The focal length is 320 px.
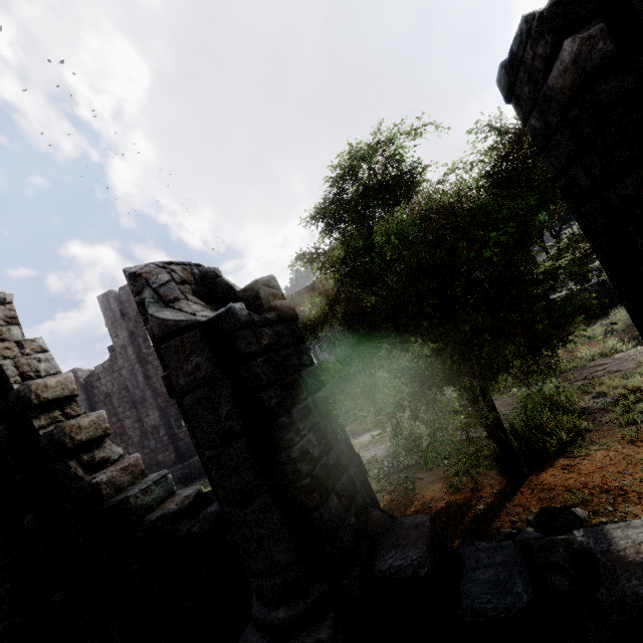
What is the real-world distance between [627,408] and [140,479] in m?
10.6

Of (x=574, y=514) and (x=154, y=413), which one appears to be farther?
(x=154, y=413)

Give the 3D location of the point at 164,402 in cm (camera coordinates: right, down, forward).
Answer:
(-1080, 555, 2208)

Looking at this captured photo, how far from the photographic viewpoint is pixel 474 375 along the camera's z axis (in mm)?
4312

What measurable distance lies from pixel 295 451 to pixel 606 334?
15852mm

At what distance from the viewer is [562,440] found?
7664 mm

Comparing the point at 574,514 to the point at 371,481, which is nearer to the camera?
the point at 574,514

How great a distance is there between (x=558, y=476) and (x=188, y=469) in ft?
63.7

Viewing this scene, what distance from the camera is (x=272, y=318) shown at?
13.2ft

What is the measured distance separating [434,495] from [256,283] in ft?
22.0

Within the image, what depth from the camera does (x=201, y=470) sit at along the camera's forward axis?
1958 centimetres

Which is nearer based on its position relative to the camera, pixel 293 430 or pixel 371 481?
pixel 293 430

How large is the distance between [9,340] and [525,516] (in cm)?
1041

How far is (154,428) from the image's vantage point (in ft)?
71.7

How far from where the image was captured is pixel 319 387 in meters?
4.31

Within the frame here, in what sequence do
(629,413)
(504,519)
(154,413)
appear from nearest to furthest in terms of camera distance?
(504,519) < (629,413) < (154,413)

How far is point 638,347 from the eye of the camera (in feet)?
34.9

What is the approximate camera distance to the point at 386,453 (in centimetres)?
1102

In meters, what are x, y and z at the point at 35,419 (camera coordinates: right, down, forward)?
(-4.85, 1.66, 5.46)

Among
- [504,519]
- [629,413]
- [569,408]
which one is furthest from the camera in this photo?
[569,408]

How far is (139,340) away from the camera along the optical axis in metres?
22.6

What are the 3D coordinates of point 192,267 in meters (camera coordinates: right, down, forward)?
(-1.91, -0.79, 4.75)

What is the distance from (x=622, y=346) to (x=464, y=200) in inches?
439
